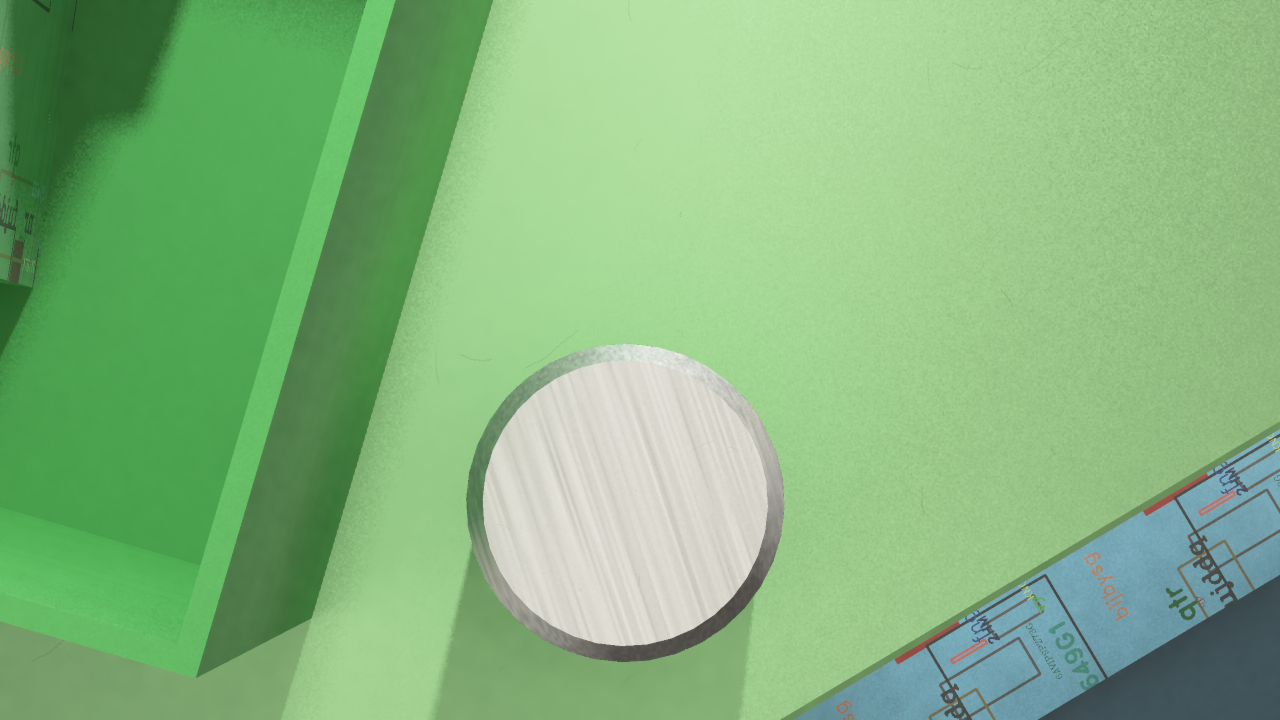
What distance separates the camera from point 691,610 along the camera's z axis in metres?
0.717

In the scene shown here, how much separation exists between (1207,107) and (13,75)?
1.029 feet

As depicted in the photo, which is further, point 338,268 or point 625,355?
point 625,355

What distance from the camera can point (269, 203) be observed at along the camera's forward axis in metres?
0.827

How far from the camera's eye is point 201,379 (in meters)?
0.825

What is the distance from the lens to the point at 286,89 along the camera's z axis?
82.8cm

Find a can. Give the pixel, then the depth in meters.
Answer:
(625,503), 0.718 meters

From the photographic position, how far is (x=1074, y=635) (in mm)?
1770

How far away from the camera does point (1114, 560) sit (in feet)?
5.812

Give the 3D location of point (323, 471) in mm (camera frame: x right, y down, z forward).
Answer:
(-76, 27, 742)

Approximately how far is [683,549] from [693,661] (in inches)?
4.53

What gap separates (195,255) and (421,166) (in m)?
0.091

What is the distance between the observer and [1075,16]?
0.832m

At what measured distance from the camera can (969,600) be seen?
82.7 cm

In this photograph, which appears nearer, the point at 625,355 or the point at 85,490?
the point at 625,355

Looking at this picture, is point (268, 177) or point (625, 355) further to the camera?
point (268, 177)

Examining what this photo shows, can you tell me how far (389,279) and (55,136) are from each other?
11.7cm

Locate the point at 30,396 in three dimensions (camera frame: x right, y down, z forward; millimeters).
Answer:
(-162, 10, 825)
